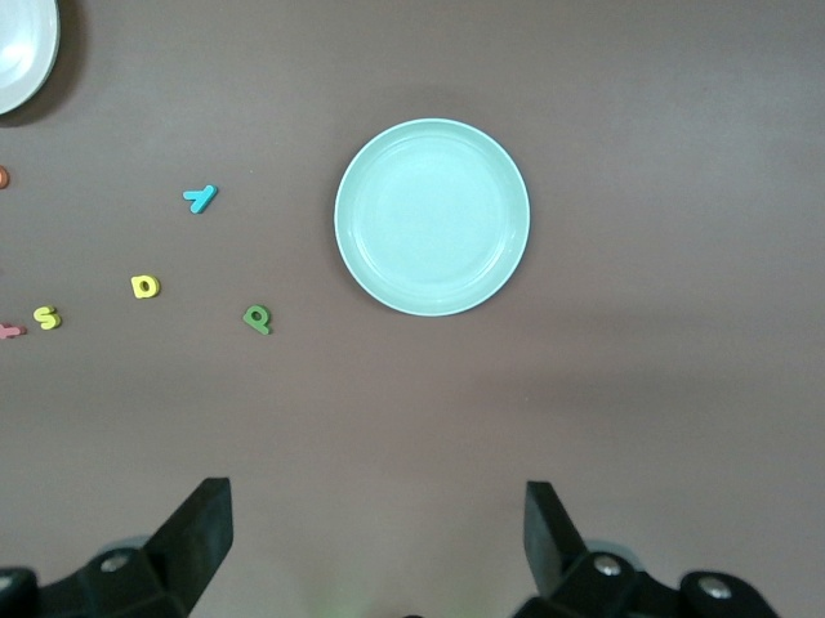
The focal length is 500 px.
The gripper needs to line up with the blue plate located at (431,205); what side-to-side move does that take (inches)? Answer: To line the gripper up with the blue plate located at (431,205), it needs to move 1.2 inches to the right.
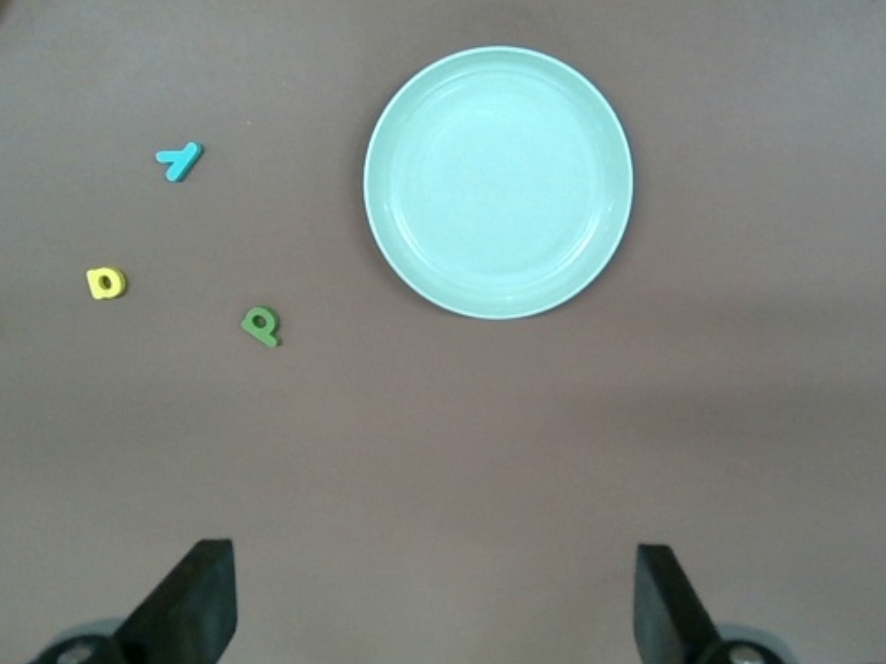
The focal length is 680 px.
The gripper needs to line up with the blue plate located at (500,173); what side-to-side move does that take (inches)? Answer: To line the gripper up with the blue plate located at (500,173), it needs to move 1.0 inches to the right.
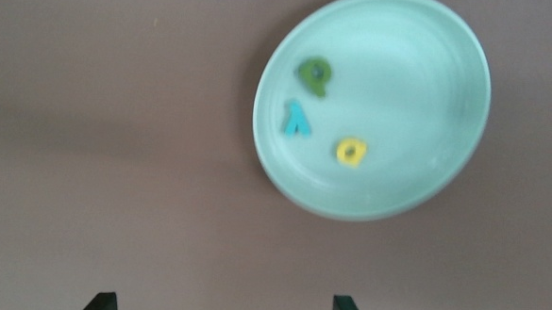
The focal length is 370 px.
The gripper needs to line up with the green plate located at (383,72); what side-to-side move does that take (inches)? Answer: To line the gripper up with the green plate located at (383,72), it needs to move 4.9 inches to the right.
